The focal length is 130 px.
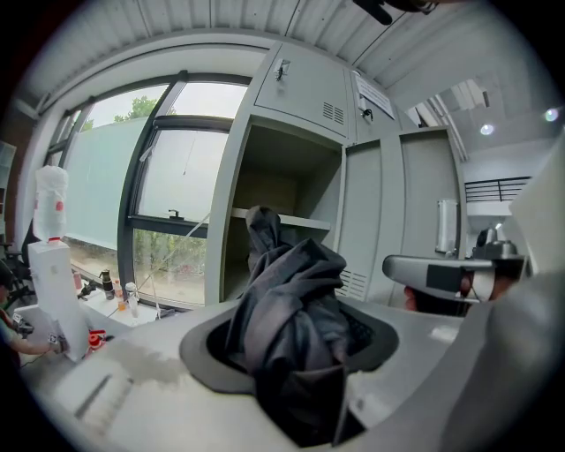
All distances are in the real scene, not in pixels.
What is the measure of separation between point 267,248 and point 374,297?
23.5 centimetres

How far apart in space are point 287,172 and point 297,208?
6.77 inches

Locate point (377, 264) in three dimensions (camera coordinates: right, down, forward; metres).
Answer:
(0.176, 0.070, 0.218)

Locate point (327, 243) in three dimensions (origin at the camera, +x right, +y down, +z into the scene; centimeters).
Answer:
(11.8, 4.3, 35.8)

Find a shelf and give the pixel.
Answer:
(283,219)

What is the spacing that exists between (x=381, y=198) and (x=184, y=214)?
1.088 metres

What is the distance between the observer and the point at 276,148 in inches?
14.66

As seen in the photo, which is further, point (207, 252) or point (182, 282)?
point (182, 282)

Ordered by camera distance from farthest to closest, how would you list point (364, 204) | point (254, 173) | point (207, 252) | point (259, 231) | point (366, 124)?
point (254, 173) > point (366, 124) > point (364, 204) > point (207, 252) > point (259, 231)

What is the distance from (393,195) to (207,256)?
0.360 metres

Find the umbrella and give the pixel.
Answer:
(288,290)

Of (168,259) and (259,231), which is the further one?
(168,259)

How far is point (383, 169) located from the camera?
0.220 meters

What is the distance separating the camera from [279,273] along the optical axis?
3.37 inches

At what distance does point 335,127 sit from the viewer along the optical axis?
29.0 centimetres

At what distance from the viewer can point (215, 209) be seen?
0.722 ft

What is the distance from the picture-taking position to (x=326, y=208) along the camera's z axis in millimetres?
385

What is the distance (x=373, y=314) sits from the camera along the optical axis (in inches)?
2.50

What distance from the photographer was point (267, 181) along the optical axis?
62.7cm
